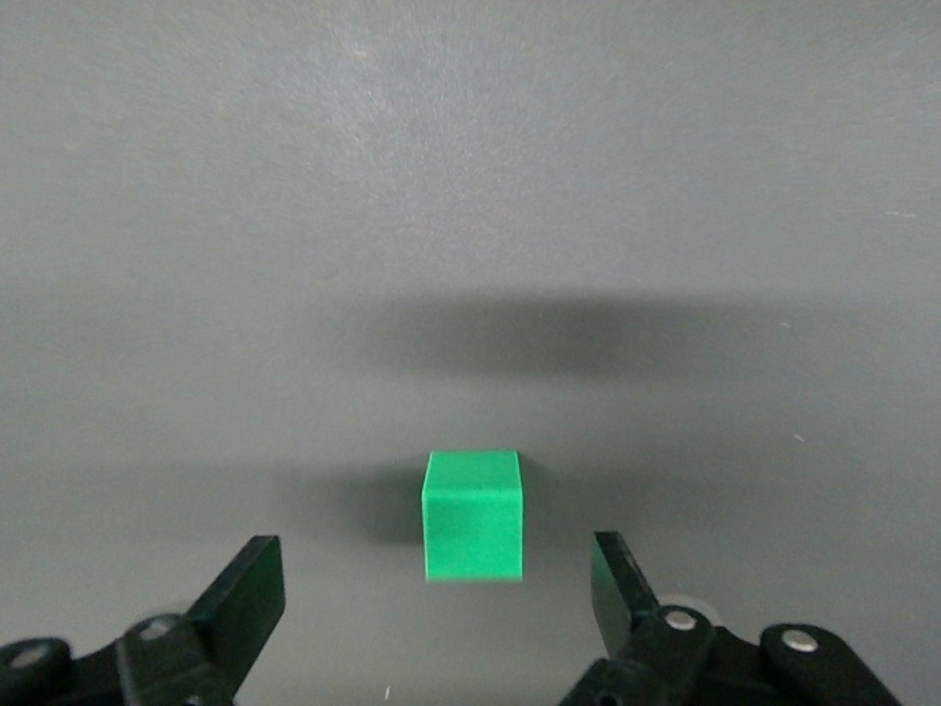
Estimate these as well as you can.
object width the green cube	33 mm.
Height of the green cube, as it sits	34 mm.
